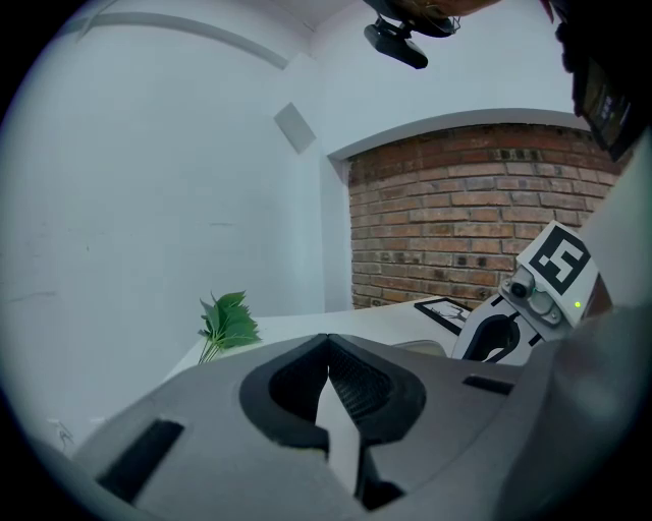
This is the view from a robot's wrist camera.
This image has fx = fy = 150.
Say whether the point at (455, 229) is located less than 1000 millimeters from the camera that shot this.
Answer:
Yes
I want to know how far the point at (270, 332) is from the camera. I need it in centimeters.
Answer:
36.1 centimeters
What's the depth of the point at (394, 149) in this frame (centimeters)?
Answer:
59.3 centimeters
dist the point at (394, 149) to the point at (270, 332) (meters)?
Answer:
0.878 meters
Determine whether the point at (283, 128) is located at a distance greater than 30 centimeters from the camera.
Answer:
Yes
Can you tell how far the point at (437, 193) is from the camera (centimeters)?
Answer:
51.3 centimeters
